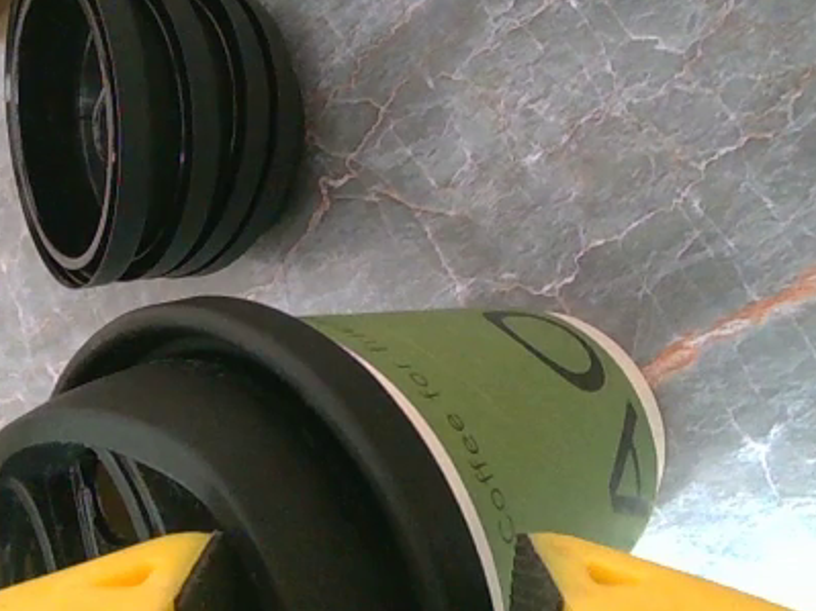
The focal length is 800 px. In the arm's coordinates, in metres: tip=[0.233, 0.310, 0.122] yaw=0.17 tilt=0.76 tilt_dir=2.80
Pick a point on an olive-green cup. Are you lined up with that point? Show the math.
Olive-green cup: at (526, 401)
Where the gripper would land if lowered straight down: (373, 569)
Gap right in the picture: about -0.005 m (measured in the arm's xy plane; from this camera angle, the point appears right of the landing spot)
Gap up in the picture: about 0.010 m
Picture right, in the arm's axes = (cos(yaw), sin(yaw)) = (cos(0.17), sin(0.17)) = (0.986, 0.169)
Picture up, in the arm's axes = (-sin(yaw), cos(yaw)) = (-0.169, 0.986)
Move = gap right * picture right + gap up * picture up = -0.005 * (0.986, 0.169) + 0.010 * (-0.169, 0.986) = (-0.007, 0.009) m
Target = tip + move = (0.233, 0.310) + (-0.007, 0.009) = (0.226, 0.319) m
Distance to move = sqrt((-0.007)^2 + 0.009^2) = 0.011 m
Lined up (within 0.02 m)? 0.011 < 0.02, so yes
